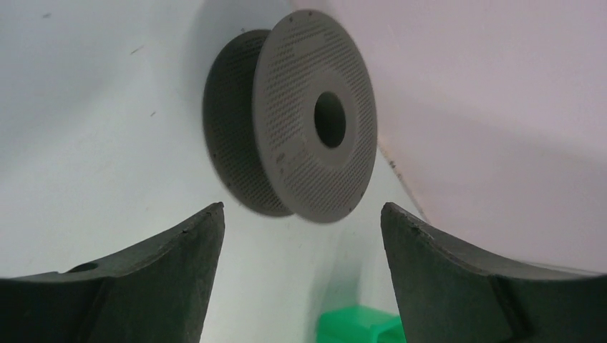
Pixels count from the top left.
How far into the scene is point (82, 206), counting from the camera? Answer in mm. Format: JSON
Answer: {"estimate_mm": 191}
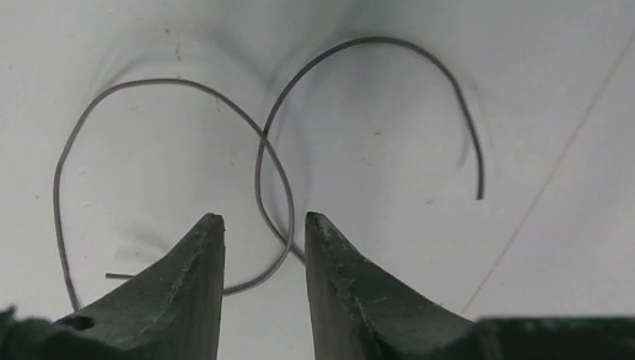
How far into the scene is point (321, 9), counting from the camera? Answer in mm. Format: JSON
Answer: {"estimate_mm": 169}
